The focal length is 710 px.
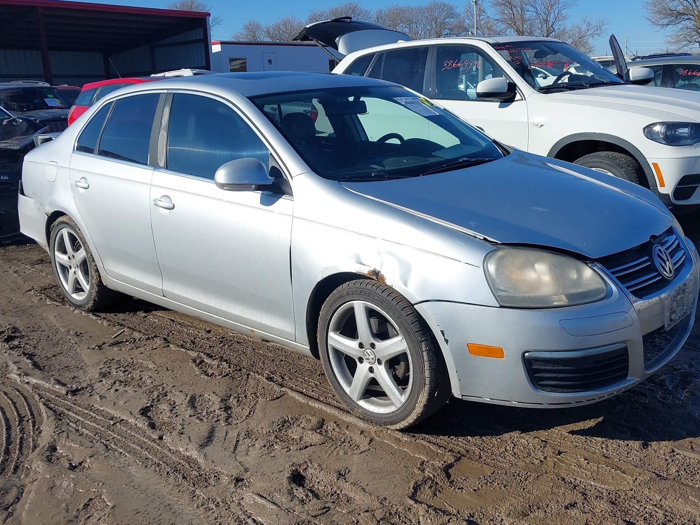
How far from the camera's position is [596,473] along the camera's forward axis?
288cm

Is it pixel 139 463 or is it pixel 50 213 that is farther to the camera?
pixel 50 213

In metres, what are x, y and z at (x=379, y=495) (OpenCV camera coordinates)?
(0.12, 0.94, 2.82)

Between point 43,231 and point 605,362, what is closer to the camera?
point 605,362

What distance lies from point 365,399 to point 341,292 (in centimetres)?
54

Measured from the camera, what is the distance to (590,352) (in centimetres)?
282

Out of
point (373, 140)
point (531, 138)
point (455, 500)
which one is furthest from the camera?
point (531, 138)

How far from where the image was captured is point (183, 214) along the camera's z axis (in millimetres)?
4007

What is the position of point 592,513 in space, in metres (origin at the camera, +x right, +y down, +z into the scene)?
(0.91, 0.95, 2.62)

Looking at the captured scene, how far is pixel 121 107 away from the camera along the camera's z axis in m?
4.75

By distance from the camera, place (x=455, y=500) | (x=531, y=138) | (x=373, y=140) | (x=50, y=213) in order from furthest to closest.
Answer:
(x=531, y=138) → (x=50, y=213) → (x=373, y=140) → (x=455, y=500)

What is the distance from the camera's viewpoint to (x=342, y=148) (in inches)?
150

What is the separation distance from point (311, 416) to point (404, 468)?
2.17 feet

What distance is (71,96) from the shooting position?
59.7 feet

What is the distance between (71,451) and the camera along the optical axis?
3310 mm

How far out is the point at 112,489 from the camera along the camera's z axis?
2.98m

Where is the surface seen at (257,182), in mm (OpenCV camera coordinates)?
(-453, -393, 3485)

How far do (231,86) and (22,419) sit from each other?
2.11 metres

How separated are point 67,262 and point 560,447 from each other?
377 cm

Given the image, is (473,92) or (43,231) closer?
(43,231)

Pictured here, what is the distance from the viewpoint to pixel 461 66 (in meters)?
7.12

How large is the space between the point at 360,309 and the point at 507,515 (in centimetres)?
108

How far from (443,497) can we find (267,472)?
77cm
